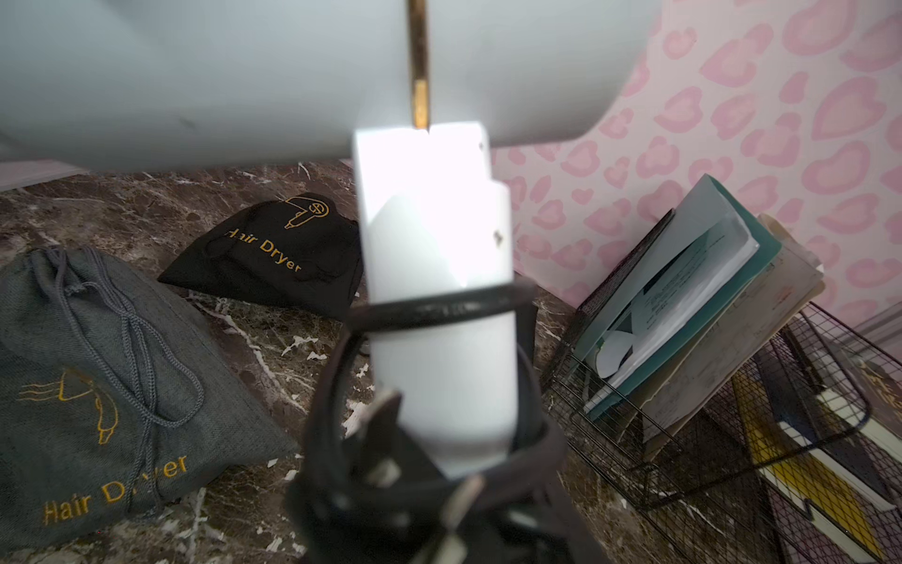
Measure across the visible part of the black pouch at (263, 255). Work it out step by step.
Actual size ≈ 12.1 cm
Opposite edges: (254, 302), (274, 201)
Size in the image = √((274 - 254)² + (302 - 201)²) = 103 px
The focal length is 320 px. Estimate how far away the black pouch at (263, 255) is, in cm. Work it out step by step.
Distance from the camera = focal length · actual size / size in the image = 320 · 12.1 / 103 = 37.6 cm
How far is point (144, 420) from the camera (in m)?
0.215
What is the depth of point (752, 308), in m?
0.361
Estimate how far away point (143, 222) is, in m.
0.400
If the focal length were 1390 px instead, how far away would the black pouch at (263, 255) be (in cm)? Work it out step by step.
Distance from the camera = focal length · actual size / size in the image = 1390 · 12.1 / 103 = 163.3 cm
